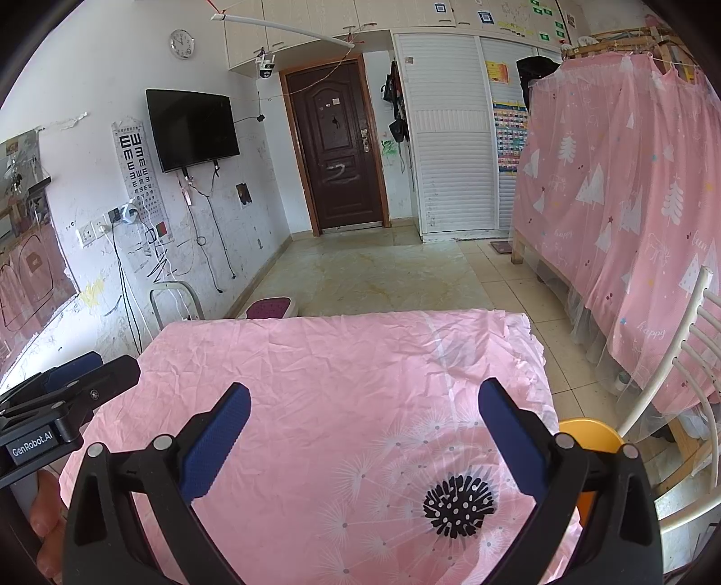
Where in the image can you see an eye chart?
(136, 166)

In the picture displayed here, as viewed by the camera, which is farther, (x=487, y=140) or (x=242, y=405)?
(x=487, y=140)

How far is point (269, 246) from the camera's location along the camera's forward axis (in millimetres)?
2564

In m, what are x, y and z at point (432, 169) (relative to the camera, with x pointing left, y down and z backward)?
(-0.604, -1.184, -2.120)

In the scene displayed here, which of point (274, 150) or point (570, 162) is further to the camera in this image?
point (274, 150)

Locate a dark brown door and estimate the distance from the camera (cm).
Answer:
(336, 148), 261.6 cm

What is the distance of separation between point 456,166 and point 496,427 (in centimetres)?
248.1

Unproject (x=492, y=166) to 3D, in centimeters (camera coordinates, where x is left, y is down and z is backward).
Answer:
(-115.5, -124.8, -203.0)

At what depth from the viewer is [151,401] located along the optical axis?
0.274 meters

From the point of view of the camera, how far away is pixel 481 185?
214.4cm

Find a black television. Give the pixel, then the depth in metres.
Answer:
(191, 129), 1.239 metres

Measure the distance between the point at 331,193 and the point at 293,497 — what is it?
305.7 centimetres

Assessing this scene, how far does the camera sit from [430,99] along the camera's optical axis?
175.7 cm

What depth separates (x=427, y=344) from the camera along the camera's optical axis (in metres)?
0.293

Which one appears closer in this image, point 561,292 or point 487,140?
point 561,292

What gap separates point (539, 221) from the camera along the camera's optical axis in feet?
4.699

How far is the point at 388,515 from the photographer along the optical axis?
151 mm

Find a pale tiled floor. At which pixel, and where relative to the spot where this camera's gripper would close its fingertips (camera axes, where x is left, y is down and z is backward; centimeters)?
(373, 275), offset (-8.7, -27.3, -196.3)

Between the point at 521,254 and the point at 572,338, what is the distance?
94.0cm

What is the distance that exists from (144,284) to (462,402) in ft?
4.762

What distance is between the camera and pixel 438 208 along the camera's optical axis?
2.325m
